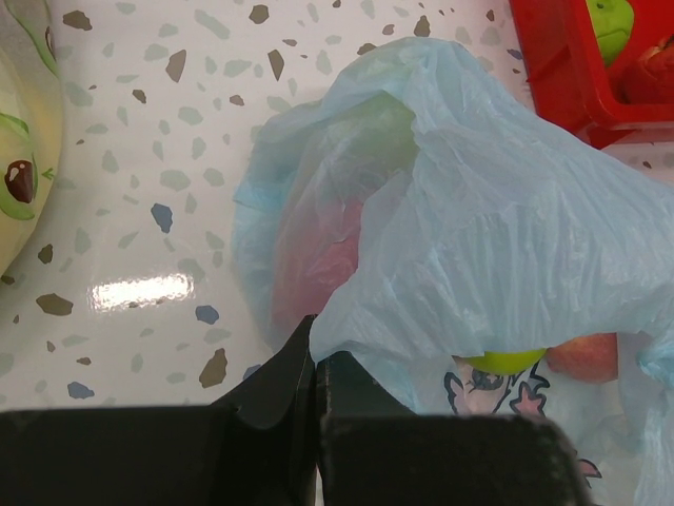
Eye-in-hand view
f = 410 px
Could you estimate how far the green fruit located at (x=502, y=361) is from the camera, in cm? approx. 26.1 centimeters
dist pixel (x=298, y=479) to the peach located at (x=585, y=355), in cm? approx. 26.3 centimeters
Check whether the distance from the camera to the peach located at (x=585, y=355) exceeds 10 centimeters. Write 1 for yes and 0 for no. 1
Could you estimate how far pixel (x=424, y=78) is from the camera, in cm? approx. 18.1 centimeters
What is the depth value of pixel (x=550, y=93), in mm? approx. 343 millimeters
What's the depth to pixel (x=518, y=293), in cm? approx. 11.6 centimeters
